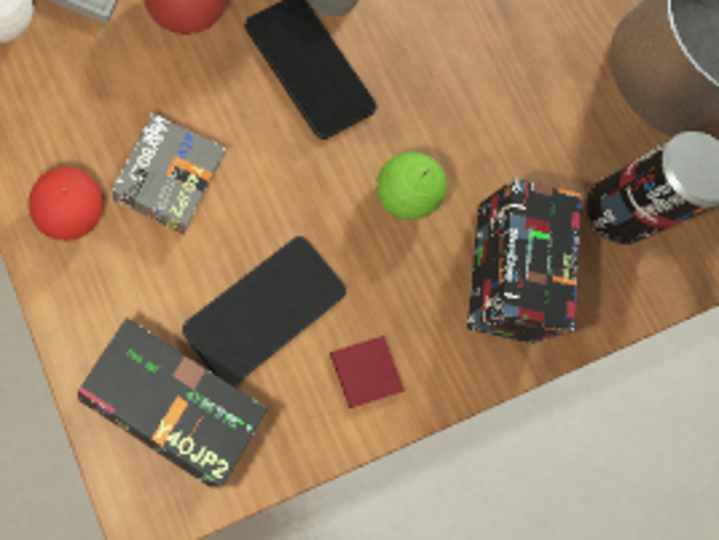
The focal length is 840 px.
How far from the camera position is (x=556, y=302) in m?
0.751

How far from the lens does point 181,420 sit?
2.048 feet

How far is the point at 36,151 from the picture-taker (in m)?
0.717

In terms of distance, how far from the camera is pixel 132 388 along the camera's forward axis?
61.9cm

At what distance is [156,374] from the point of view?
2.056ft

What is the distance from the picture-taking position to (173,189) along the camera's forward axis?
72.1cm

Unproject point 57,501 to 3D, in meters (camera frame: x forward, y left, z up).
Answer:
(1.330, 0.493, -0.380)

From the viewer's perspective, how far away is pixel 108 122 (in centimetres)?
74.4

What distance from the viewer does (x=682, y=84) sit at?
84.8 centimetres

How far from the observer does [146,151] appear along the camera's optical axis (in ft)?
2.367
